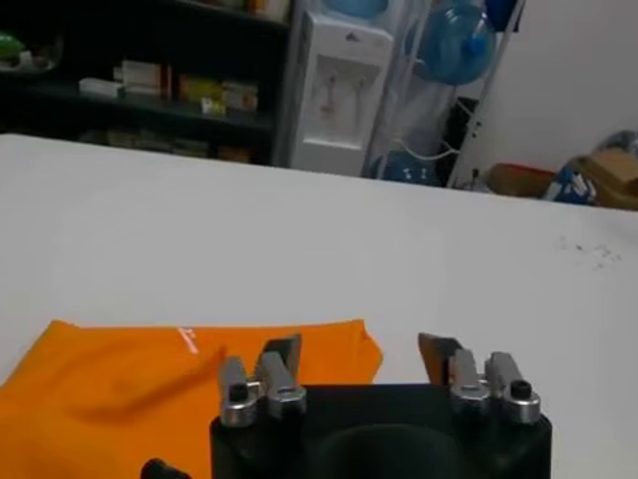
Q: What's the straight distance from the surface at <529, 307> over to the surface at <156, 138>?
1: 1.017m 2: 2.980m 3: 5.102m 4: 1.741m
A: 4
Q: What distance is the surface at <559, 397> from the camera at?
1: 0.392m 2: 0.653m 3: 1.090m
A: 1
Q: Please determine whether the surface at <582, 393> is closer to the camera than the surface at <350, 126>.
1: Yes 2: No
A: 1
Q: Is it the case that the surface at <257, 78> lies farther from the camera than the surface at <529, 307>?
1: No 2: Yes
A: 2
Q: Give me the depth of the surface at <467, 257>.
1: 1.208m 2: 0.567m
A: 2
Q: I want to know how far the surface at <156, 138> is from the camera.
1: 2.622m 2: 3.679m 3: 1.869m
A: 3
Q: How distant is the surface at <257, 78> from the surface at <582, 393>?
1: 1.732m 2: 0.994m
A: 1
